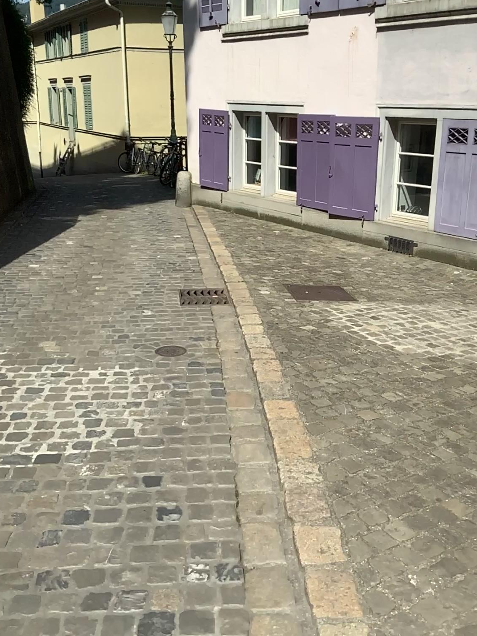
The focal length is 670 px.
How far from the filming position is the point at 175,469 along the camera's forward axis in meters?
2.66

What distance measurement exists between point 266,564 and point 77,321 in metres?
2.93

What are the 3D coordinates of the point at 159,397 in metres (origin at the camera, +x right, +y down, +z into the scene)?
(-0.39, 0.39, 3.36)

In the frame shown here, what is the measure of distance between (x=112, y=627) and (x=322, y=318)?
3.09m

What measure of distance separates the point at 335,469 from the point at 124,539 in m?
0.85

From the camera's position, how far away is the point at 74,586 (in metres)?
2.02

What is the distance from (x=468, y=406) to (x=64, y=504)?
1.96m

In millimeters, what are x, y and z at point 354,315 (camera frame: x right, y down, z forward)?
(833, -18, 4800)

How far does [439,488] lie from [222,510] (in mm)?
824

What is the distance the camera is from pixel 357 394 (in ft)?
11.0

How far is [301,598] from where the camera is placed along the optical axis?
197cm

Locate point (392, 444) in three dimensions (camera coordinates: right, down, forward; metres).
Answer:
(0.65, 0.53, 2.84)

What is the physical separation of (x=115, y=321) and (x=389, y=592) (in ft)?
10.3

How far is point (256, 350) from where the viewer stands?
13.2 ft

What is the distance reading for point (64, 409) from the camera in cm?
320

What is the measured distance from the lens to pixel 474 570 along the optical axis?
207 centimetres

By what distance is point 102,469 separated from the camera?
8.72 ft

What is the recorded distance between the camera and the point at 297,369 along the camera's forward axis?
368cm
